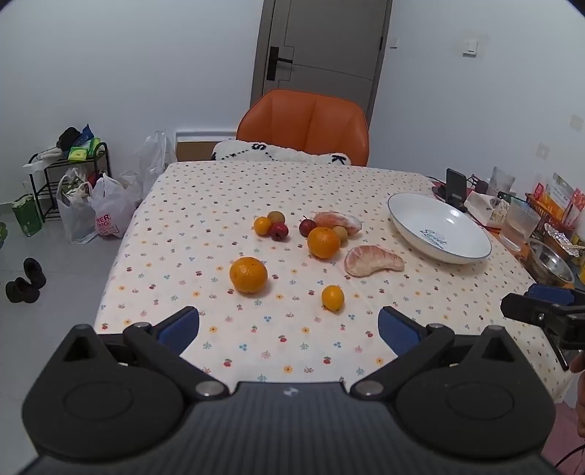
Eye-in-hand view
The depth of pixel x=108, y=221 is 1.29 m.
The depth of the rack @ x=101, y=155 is 1.39 m.
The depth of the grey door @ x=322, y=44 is 1.43 m.
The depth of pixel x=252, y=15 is 1.23 m.
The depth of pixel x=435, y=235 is 0.44 m.
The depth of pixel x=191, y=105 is 1.51 m.
